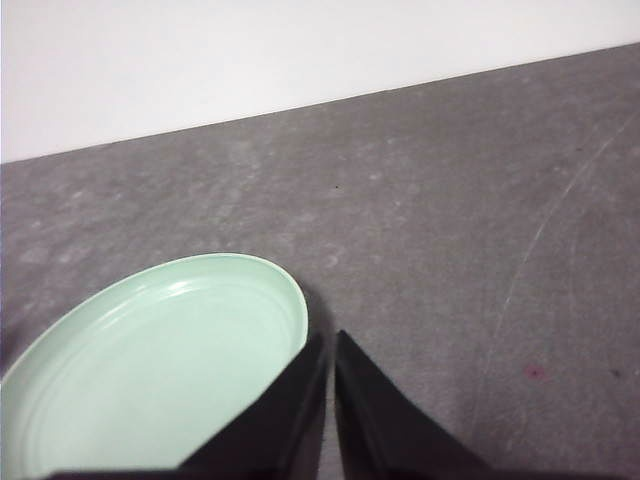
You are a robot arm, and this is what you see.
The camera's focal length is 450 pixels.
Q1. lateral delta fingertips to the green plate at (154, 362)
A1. 11.9 centimeters left.

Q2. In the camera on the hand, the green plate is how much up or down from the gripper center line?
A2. 11.8 centimeters down.

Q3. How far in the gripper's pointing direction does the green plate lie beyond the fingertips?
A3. 15.3 centimeters.

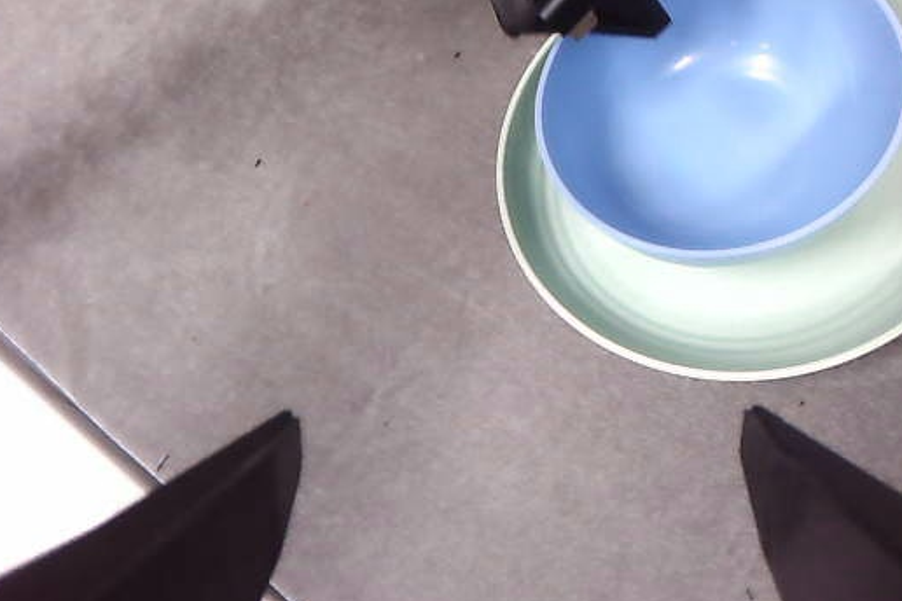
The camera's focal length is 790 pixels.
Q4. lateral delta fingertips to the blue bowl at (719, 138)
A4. 8.8 centimeters right.

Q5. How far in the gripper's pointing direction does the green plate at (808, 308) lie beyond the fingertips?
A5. 17.5 centimeters.

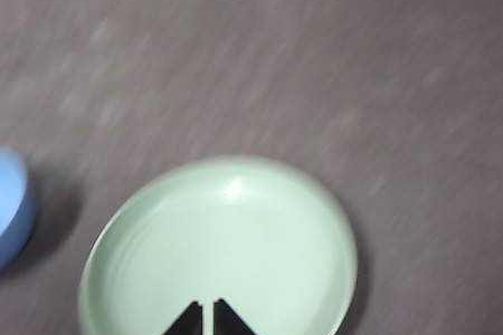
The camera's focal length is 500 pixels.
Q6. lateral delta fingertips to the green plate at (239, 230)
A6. 2.7 centimeters right.

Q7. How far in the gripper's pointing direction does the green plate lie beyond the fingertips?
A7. 26.3 centimeters.

